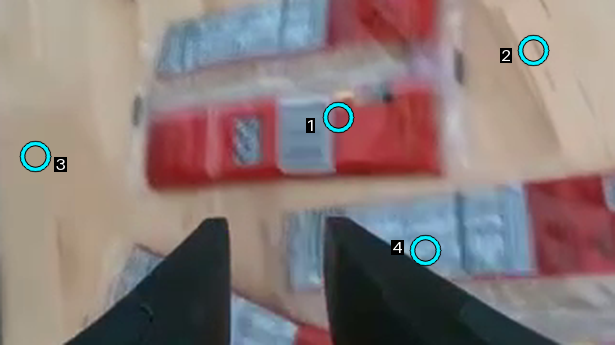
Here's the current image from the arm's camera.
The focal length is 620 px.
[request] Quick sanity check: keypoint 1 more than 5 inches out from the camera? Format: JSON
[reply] {"result": true}
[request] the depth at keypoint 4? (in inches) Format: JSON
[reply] {"result_in": 10.7}
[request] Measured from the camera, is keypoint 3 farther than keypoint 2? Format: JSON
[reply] {"result": true}
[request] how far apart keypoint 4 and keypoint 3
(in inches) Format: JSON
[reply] {"result_in": 10.5}
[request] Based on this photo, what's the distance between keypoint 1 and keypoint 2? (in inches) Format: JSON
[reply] {"result_in": 3.5}
